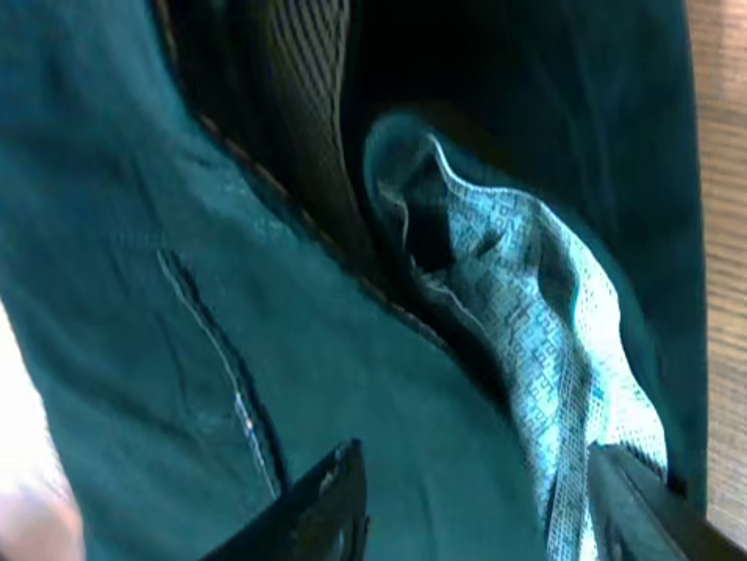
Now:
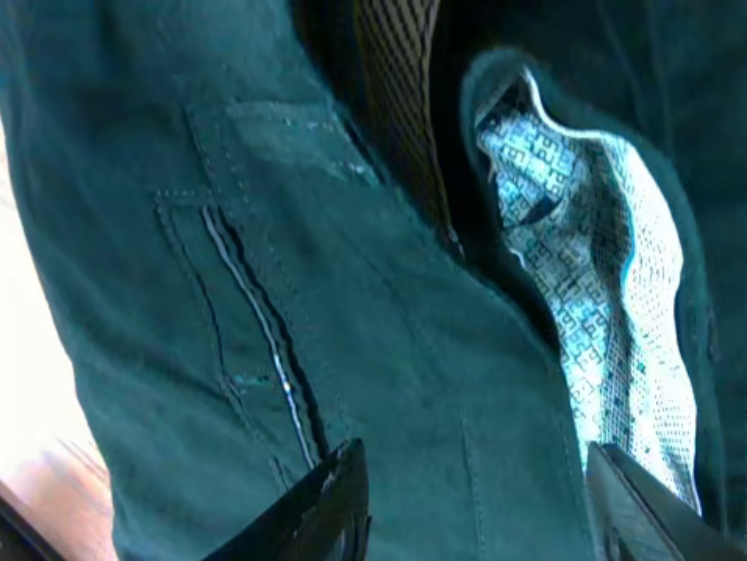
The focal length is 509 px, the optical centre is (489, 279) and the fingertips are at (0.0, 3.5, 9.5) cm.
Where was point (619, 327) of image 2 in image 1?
[574, 354]
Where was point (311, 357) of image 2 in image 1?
[270, 394]
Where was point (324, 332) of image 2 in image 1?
[279, 370]
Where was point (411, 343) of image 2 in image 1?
[365, 382]
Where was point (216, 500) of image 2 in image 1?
[183, 536]
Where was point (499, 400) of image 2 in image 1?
[449, 442]
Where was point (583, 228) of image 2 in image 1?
[529, 259]
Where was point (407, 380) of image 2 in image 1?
[364, 417]
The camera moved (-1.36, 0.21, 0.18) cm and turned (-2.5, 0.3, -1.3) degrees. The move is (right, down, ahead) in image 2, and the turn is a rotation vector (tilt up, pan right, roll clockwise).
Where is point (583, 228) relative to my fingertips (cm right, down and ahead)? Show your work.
Match in image 1: (529, 259)
Lens distortion: small
Corrected for the turn = (529, 259) rotated by (2.5, -0.3, 1.3) degrees = (527, 238)
Disparity in x = 527 - 583 = -56 px
Pixels from centre = 527 - 489 = 38 px
Depth = (focal length * move right - pixels from centre * move ahead) / disparity = (509 * (-1.36) - 38 * 0.18) / (-56) = (-692.24 - 6.84) / (-56) = -699.08 / (-56) = 12.5 cm
Right of the camera = (x - centre x) * depth / focal length = (583 - 489) * 12.5 / 509 = 2.3 cm
Down from the camera = (y - centre y) * depth / focal length = (228 - 279) * 12.5 / 509 = -1.3 cm
Offset = (right, down, depth) - fingertips = (2.3, -1.3, 12.5) - (0.0, 3.5, 9.5) = (2.3, -4.8, 3.0) cm
Would closing now pinch that exact spot? no
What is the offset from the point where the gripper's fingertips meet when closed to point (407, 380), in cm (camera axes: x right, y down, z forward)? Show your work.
Match in image 1: (364, 417)
Lens distortion: small
Corrected for the turn = (364, 417) rotated by (2.5, -0.3, 1.3) degrees = (360, 391)
Disparity in x = 360 - 407 = -47 px
Pixels from centre = 360 - 489 = -129 px
Depth = (focal length * move right - pixels from centre * move ahead) / disparity = (509 * (-1.36) - (-129) * 0.18) / (-47) = (-692.24 - (-23.22)) / (-47) = -669.02 / (-47) = 14.2 cm
Right of the camera = (x - centre x) * depth / focal length = (407 - 489) * 14.2 / 509 = -2.3 cm
Down from the camera = (y - centre y) * depth / focal length = (380 - 279) * 14.2 / 509 = 2.8 cm
Offset = (right, down, depth) - fingertips = (-2.3, 2.8, 14.2) - (0.0, 3.5, 9.5) = (-2.3, -0.7, 4.7) cm
Would closing now pinch that exact spot? no
